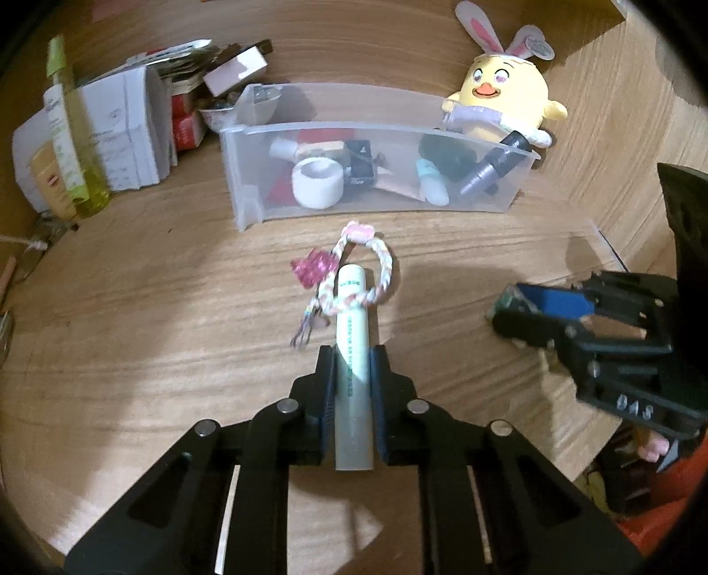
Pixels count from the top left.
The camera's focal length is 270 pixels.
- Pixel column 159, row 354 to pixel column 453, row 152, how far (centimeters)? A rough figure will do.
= 23
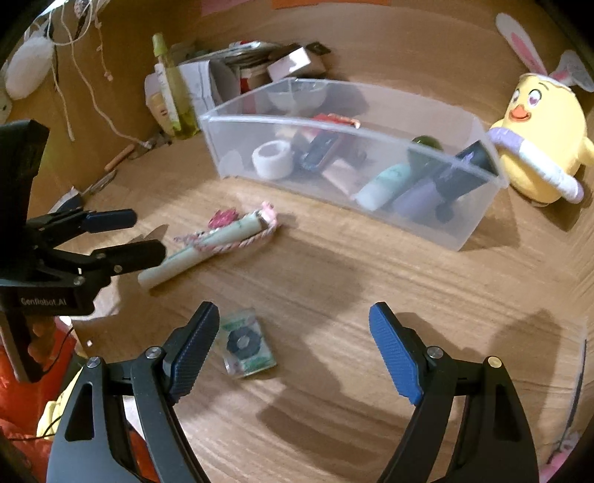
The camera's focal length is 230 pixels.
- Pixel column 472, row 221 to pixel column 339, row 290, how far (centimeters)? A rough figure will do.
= 11
